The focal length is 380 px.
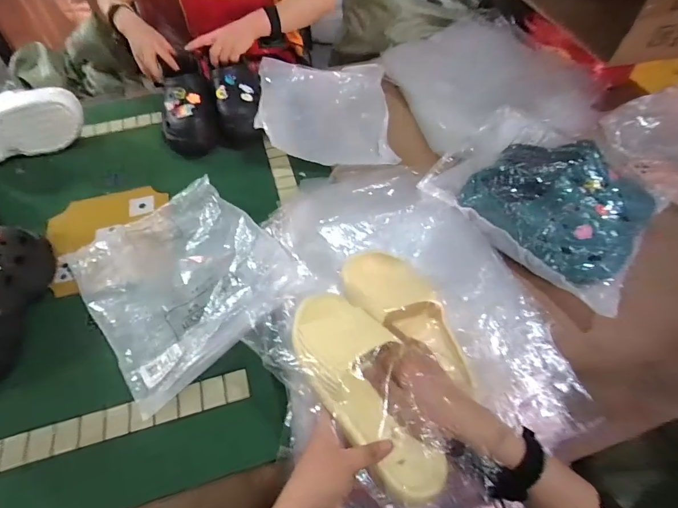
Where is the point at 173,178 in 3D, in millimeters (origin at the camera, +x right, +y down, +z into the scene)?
(-326, -148, 751)

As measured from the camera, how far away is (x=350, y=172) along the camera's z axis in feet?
2.209

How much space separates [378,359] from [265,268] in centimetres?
21.9

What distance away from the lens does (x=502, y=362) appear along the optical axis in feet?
1.593

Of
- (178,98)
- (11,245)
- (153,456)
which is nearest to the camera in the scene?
(153,456)

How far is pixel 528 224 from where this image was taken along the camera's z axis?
579mm

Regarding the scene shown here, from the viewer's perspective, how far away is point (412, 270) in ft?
1.818

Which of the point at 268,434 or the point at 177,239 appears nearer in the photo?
the point at 268,434

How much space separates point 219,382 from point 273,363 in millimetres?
121

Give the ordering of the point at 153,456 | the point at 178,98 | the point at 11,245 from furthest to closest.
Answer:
the point at 178,98
the point at 11,245
the point at 153,456

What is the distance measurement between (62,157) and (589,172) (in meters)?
0.944

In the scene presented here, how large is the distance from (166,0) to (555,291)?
1.266 metres

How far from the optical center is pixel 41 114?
2.376 ft

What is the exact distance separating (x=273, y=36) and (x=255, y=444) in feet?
2.714

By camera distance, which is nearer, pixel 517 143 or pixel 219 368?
pixel 219 368

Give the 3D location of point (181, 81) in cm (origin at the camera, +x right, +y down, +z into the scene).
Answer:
(-31.5, -34.5, 76.0)

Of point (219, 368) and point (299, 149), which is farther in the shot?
point (299, 149)

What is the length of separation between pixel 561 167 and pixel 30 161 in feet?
3.170

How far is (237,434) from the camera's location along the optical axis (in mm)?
498

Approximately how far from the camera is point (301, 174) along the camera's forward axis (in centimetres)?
74.6

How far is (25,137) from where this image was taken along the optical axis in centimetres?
73.8

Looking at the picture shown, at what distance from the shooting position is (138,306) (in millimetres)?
571

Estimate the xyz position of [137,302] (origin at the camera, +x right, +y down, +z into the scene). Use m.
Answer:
(-0.302, 0.073, 0.575)
